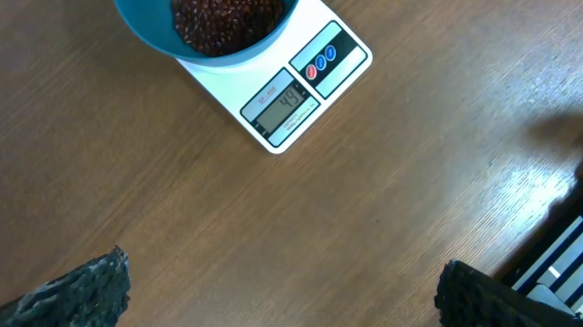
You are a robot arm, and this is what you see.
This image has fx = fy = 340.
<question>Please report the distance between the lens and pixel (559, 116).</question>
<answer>roughly 36.4 centimeters</answer>
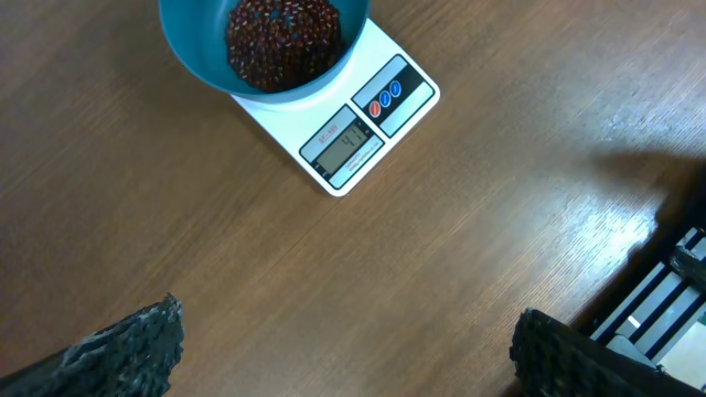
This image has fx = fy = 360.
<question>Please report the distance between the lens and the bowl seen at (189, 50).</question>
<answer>roughly 29.3 centimeters</answer>
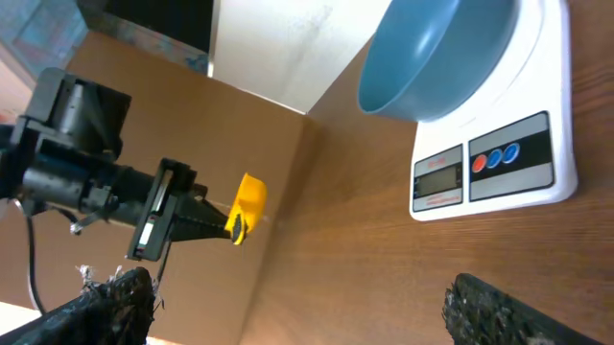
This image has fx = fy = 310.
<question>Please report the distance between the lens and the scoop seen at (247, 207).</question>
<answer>roughly 31.1 centimeters</answer>
